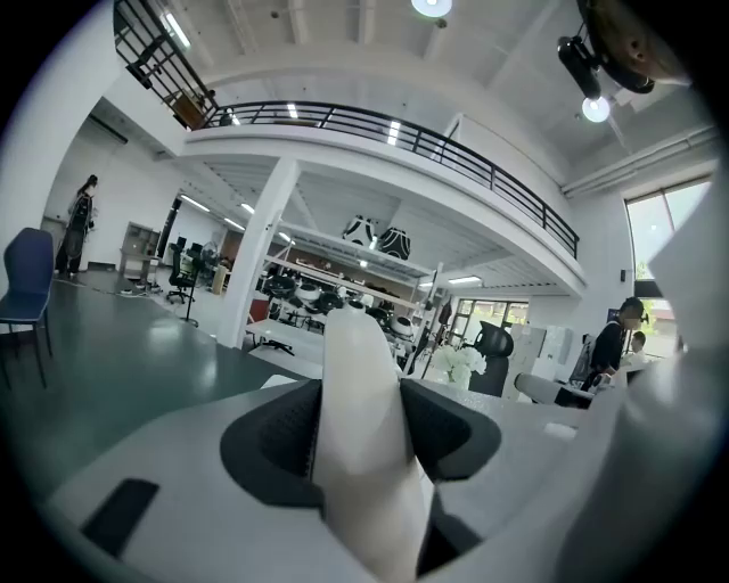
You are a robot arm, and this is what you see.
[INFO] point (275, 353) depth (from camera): 234 cm
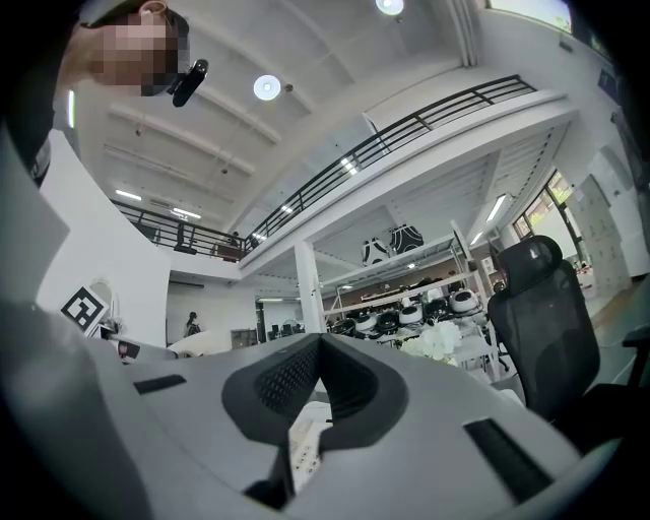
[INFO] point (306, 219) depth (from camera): 247 cm
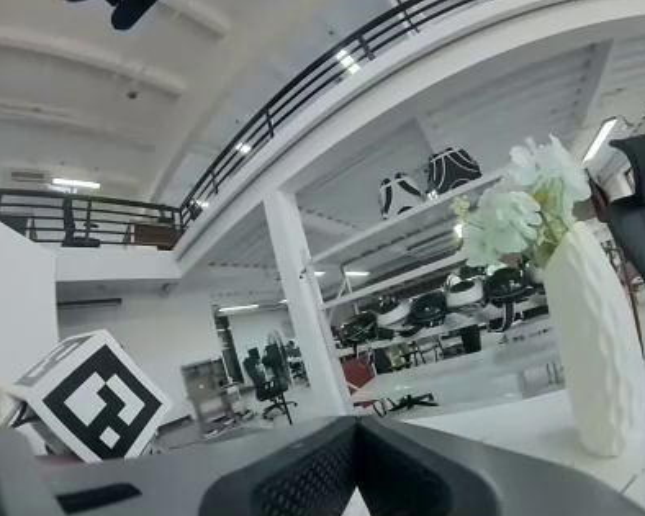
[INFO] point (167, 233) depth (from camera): 402 cm
